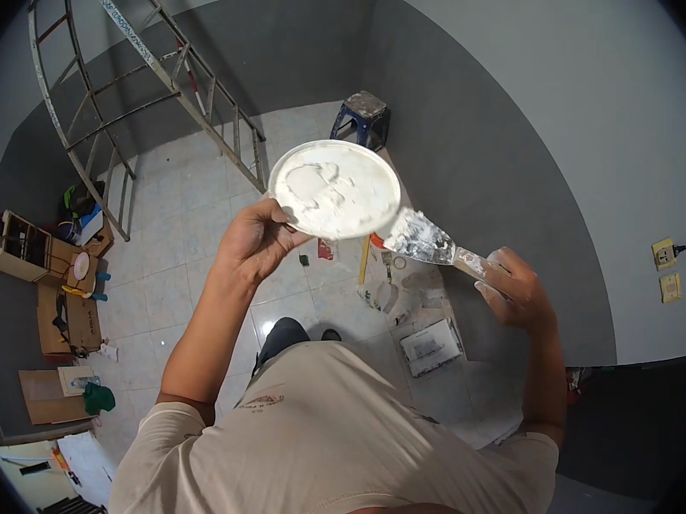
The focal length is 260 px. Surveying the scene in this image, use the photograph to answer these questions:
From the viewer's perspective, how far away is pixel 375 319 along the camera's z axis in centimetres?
151.6

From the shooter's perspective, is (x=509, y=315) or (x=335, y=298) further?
(x=335, y=298)

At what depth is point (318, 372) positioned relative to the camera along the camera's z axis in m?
0.36

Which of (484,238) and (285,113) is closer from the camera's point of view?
(484,238)

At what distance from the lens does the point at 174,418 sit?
8.31 inches

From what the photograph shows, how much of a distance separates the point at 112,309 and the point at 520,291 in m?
2.29

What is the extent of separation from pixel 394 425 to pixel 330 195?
0.987ft

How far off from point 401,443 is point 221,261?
11.23 inches

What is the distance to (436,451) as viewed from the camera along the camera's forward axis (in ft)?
0.67

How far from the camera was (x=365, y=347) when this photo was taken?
4.755 feet

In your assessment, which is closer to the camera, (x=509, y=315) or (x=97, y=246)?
(x=509, y=315)

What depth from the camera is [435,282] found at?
1.67m

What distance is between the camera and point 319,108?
1.90 m

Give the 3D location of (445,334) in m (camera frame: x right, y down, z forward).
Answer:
(0.647, 0.494, 1.530)

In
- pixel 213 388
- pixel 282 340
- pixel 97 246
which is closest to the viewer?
pixel 213 388

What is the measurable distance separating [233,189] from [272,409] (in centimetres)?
178.6

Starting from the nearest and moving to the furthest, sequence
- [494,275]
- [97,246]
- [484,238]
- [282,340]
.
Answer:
[494,275] < [282,340] < [484,238] < [97,246]

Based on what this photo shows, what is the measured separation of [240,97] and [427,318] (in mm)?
2098

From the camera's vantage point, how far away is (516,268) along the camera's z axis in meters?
0.29

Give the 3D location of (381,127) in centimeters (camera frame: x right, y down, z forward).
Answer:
(27.8, -92.9, 171.5)

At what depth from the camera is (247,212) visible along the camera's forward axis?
0.29 meters

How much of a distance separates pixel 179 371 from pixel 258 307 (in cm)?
126.7

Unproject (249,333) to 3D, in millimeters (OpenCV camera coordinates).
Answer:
(-575, 475, 1503)
